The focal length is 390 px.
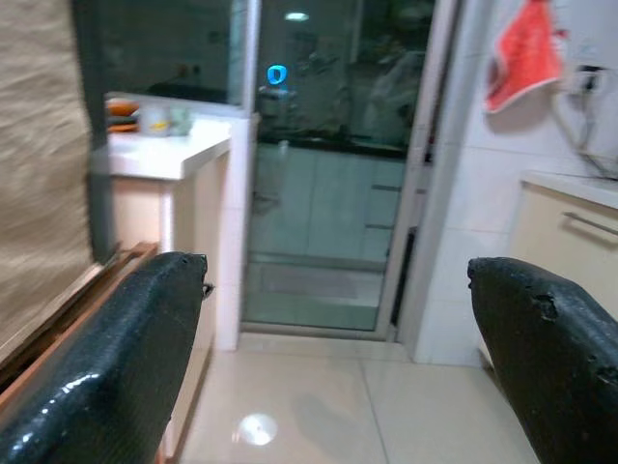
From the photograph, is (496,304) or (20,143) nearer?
(496,304)

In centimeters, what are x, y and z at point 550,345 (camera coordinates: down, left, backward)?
(2.1, -4.4, -7.0)

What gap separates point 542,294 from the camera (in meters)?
0.073

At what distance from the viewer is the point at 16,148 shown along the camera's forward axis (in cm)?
35.1

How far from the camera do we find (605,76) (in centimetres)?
105.4

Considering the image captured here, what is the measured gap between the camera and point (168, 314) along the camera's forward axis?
75mm

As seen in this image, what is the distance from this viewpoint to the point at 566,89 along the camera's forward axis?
108.0 centimetres

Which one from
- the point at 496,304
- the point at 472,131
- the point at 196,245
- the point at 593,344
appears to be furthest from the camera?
the point at 472,131

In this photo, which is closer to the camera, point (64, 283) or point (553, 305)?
point (553, 305)

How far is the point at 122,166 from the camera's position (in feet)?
2.124

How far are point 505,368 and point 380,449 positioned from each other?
3.601 ft

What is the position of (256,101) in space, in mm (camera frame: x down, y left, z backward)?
(-403, 168, -1231)

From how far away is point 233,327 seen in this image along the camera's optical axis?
1281 mm

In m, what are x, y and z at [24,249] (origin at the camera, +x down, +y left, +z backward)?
(0.021, 0.274, -0.371)

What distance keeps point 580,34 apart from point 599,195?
0.462 metres

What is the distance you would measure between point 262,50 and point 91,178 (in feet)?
2.741

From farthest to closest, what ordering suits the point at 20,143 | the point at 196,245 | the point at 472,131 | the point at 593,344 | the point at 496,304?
the point at 472,131 > the point at 196,245 > the point at 20,143 > the point at 496,304 > the point at 593,344

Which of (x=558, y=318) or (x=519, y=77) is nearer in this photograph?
(x=558, y=318)

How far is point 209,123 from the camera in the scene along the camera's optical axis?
3.617 ft

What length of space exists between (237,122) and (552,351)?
1111 mm

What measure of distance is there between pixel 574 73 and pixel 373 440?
1.146 metres

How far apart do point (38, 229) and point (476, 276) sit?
0.432m

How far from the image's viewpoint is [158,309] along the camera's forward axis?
0.233 ft
